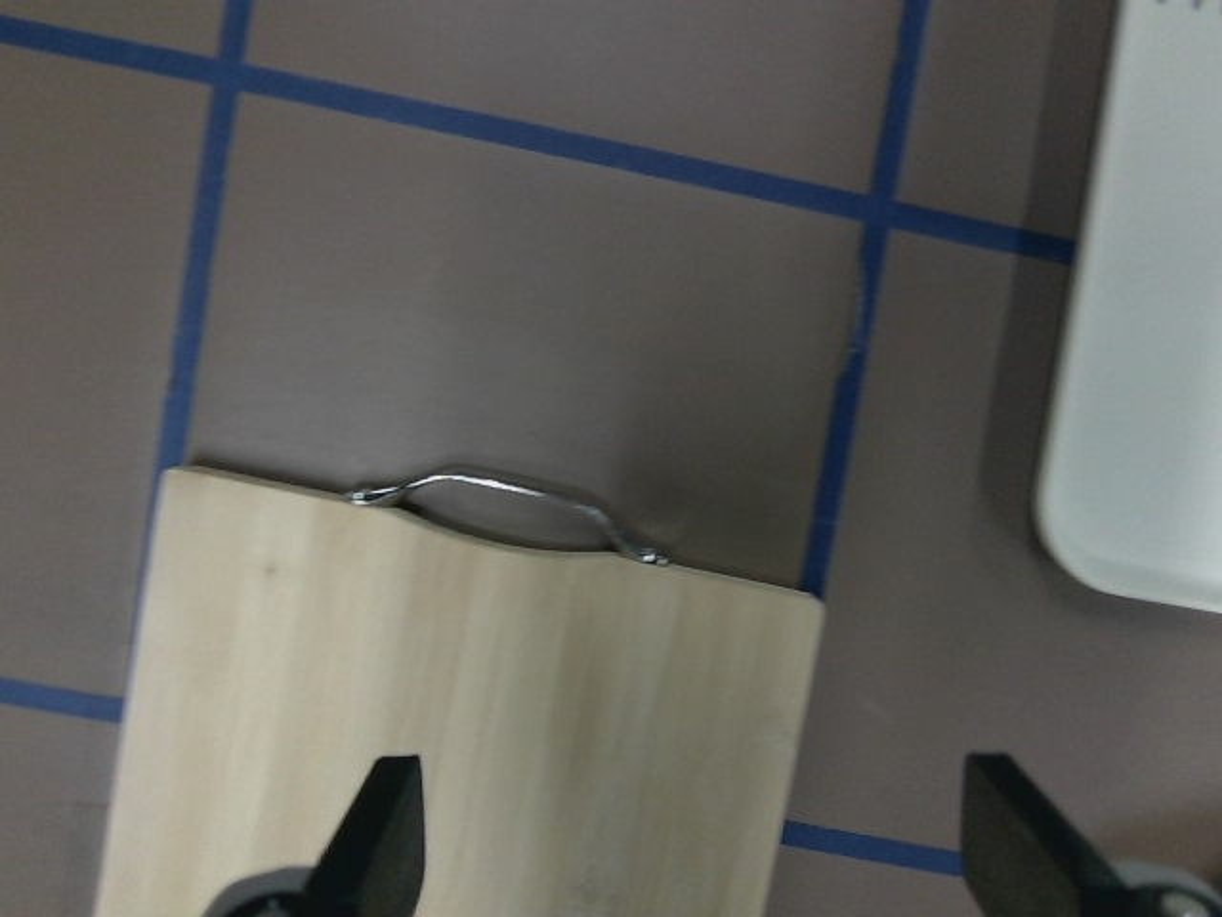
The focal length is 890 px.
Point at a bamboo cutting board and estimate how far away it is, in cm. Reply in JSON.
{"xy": [600, 707], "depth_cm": 32.2}
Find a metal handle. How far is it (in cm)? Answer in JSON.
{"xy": [621, 539], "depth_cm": 32.8}
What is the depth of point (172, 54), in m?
0.318
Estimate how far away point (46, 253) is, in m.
0.320
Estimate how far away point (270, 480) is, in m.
0.327
